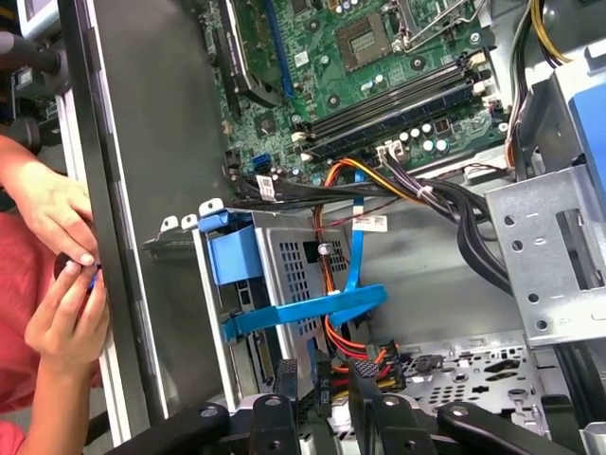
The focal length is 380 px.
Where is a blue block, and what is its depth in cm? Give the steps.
Pixel: (234, 251)
Edge pixels: (211, 261), (258, 250)
Size in pixels = √((258 − 211)² + (261 − 250)²) = 48 px
Physical size ≈ 2.7 cm
Distance from the camera = focal length × physical size ÷ size in pixels = 380 × 2.7 ÷ 48 = 21.4 cm
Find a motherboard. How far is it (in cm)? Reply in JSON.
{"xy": [325, 81], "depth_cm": 33.9}
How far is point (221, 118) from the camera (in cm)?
39.2
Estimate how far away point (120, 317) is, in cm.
22.7
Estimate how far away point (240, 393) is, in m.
0.213
